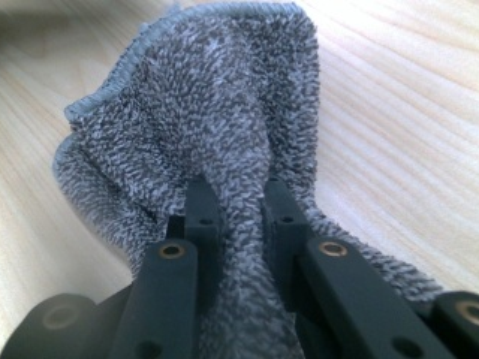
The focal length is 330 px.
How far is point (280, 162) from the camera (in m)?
0.10
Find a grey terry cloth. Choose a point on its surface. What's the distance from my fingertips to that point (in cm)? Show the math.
Where the fingertips would meet: pixel (230, 198), depth ≈ 11.2 cm
Grey terry cloth: pixel (201, 108), depth ≈ 9.3 cm
Ahead = object depth − fingertip depth = 9.3 − 11.2 = -1.9 cm
Right of the fingertips ≈ -1.0 cm
Down from the fingertips ≈ -2.7 cm
Distance = √(ahead² + right² + down²) = √((-1.9)² + (-1.0)² + (-2.7)²) = 3.4 cm
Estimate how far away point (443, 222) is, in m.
0.11
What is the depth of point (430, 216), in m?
0.11
